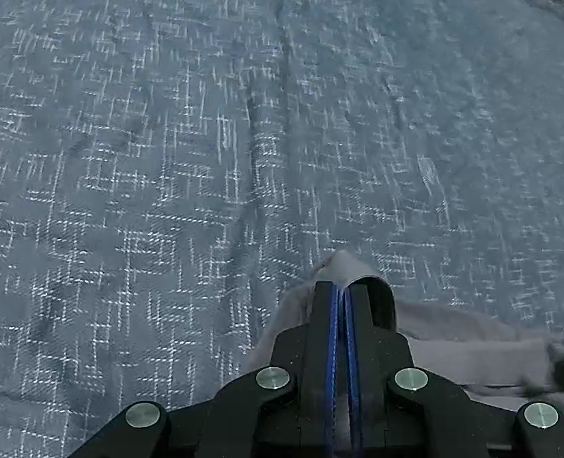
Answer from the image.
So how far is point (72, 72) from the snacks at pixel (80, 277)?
not in frame
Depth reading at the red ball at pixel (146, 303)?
no red ball in this image
